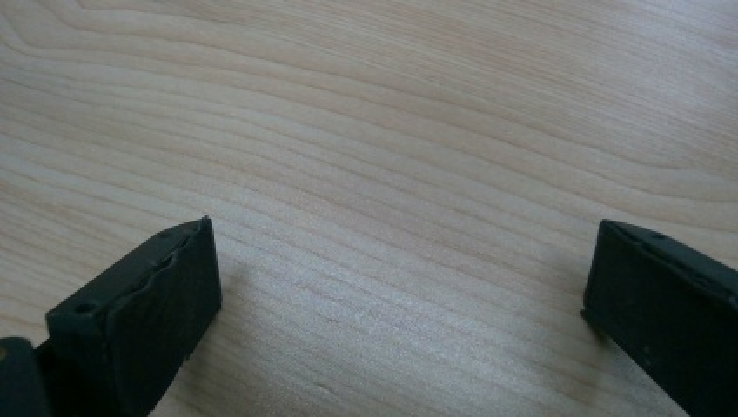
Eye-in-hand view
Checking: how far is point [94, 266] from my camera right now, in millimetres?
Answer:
~102 millimetres
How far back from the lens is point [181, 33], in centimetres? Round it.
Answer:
~14 centimetres
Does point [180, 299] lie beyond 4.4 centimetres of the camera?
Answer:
yes
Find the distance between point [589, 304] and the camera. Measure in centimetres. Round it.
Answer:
~9 centimetres
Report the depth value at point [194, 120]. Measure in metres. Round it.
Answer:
~0.12 metres
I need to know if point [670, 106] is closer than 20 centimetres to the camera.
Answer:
yes
